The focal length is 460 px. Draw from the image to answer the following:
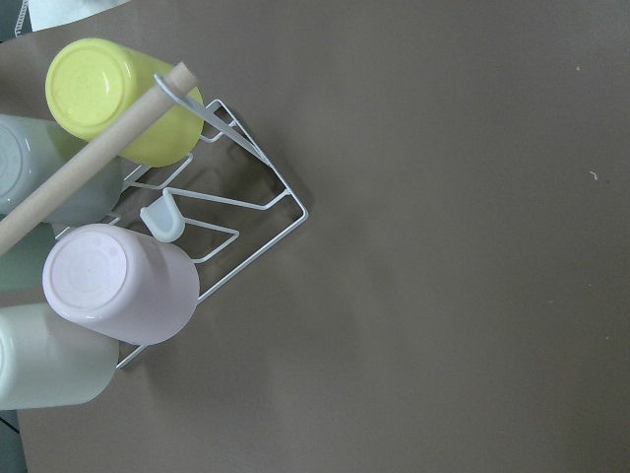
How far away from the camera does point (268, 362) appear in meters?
0.394

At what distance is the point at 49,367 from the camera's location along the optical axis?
0.276m

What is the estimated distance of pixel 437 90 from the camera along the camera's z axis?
1.250ft

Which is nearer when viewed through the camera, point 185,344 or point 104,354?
point 104,354

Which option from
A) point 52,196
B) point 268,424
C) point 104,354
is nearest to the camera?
point 52,196

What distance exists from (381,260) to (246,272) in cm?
11.7

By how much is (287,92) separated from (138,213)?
6.86 inches

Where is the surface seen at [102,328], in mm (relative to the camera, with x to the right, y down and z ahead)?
(-121, 51, 261)

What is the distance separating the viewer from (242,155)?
15.92 inches

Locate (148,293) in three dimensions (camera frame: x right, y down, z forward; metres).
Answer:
(-0.096, 0.031, 0.263)

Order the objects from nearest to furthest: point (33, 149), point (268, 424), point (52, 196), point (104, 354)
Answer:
point (52, 196) → point (33, 149) → point (104, 354) → point (268, 424)

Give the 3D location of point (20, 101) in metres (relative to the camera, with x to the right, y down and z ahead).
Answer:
(-0.289, -0.134, 0.445)

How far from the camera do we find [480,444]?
36.3 centimetres

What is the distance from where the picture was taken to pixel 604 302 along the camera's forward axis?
35.3cm

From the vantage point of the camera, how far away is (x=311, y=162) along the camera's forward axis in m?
0.396

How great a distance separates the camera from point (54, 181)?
24.0cm

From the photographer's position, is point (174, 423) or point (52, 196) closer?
point (52, 196)

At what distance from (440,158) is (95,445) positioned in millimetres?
399

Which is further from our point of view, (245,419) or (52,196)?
(245,419)

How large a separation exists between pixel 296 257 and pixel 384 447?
6.78 inches

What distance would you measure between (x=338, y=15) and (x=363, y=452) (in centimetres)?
37.2

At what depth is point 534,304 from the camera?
36.2cm

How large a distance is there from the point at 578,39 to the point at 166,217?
1.137 ft
